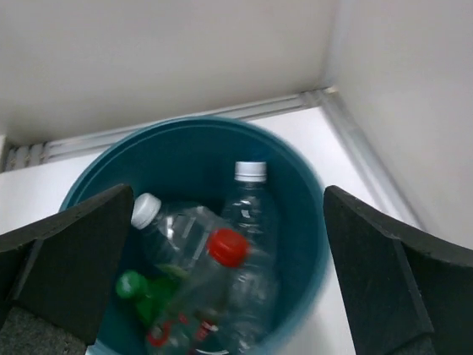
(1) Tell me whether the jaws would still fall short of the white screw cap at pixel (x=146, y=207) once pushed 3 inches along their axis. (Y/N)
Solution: Y.
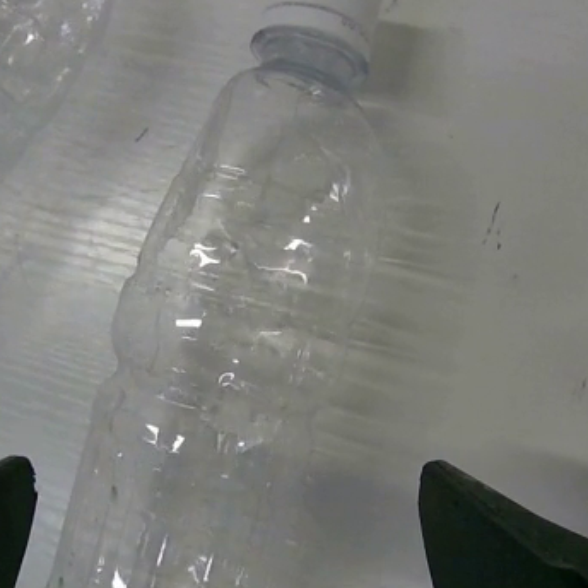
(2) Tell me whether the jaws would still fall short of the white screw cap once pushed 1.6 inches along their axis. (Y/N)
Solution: Y.
